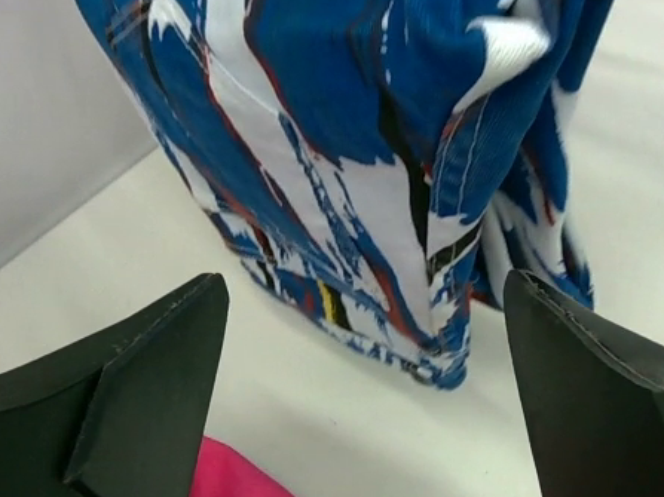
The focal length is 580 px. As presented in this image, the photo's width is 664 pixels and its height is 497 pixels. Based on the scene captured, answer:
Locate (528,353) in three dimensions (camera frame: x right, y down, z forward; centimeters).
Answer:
(4.4, 2.3, 12.9)

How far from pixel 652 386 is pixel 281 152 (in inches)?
6.84

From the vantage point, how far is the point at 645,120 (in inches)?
20.64

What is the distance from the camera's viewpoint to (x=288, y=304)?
52.1 cm

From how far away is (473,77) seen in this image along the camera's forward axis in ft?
0.436

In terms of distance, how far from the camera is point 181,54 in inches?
8.87

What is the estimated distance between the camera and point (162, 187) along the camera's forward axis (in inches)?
26.54

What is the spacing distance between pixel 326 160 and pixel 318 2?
0.203ft

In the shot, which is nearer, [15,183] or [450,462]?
[450,462]

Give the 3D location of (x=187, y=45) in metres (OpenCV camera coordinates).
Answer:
(-0.055, -0.077, 0.218)

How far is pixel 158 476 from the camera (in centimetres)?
10.7

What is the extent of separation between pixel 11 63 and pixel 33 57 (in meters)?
0.022

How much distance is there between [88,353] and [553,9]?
118mm

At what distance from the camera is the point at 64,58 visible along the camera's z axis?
626 millimetres

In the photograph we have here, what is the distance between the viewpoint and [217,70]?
0.213 m

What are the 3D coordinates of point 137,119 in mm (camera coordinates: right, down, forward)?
(-239, -159, 715)

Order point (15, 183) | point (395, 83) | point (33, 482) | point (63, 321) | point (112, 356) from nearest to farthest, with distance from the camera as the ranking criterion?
point (33, 482) < point (112, 356) < point (395, 83) < point (63, 321) < point (15, 183)

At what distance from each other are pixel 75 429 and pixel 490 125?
0.120 m

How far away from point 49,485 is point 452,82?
0.113 meters

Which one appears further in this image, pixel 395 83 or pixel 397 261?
pixel 397 261

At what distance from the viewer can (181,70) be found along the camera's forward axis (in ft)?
0.763

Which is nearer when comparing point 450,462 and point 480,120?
point 480,120

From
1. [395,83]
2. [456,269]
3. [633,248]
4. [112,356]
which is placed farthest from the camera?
[633,248]
